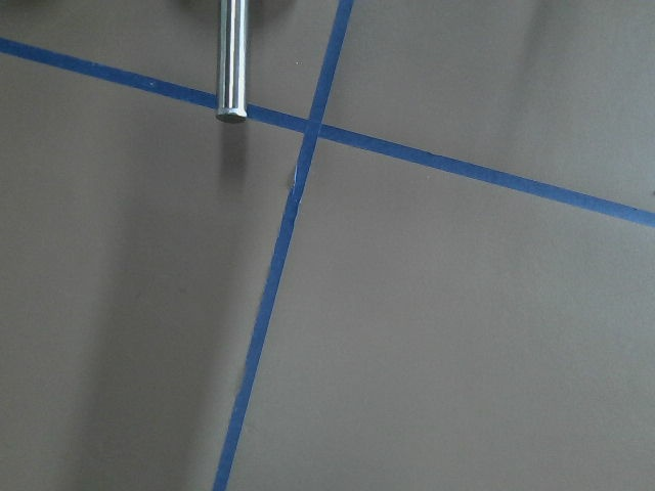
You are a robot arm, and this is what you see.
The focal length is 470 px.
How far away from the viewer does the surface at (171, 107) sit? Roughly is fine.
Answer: 13 in
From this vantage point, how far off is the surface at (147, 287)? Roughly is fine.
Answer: 14 in
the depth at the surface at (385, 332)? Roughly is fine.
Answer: 14 in
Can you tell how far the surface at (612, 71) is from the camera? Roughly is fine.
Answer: 14 in
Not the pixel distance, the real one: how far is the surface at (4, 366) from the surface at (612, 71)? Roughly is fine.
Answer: 19 in
